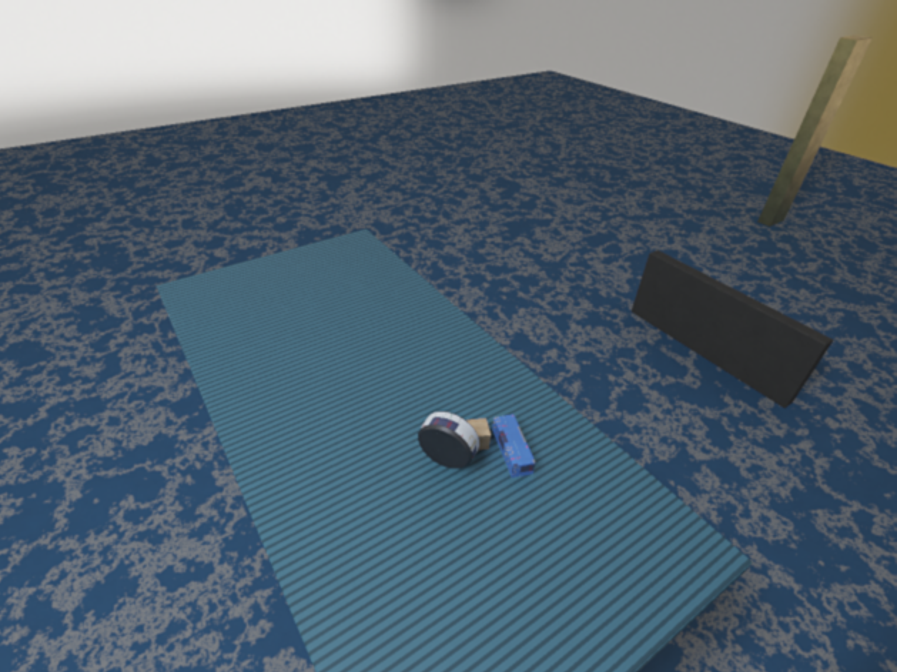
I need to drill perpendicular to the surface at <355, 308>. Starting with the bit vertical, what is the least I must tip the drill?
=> 0 deg
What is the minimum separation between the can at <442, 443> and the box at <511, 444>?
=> 0.04 m
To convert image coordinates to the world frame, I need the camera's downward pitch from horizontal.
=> 39 deg
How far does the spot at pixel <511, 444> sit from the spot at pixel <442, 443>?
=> 0.11 m
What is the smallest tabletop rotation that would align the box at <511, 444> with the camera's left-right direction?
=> 76 deg
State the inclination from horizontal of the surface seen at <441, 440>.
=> 90 deg
